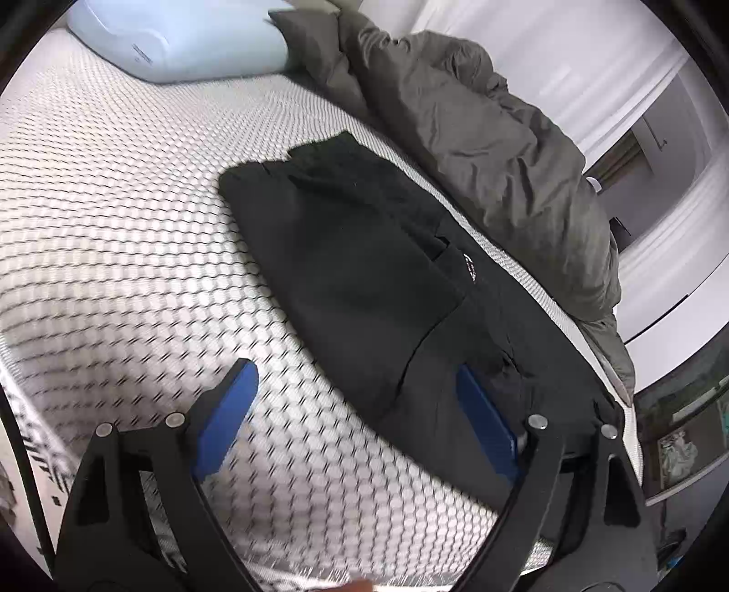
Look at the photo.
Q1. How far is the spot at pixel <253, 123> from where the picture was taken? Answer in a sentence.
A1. Measured from the camera, the spot at pixel <253, 123> is 27.4 centimetres away.

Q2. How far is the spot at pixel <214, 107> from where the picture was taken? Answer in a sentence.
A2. Measured from the camera, the spot at pixel <214, 107> is 25.0 centimetres away.

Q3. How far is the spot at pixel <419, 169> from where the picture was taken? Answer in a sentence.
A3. Measured from the camera, the spot at pixel <419, 169> is 54.4 centimetres away.

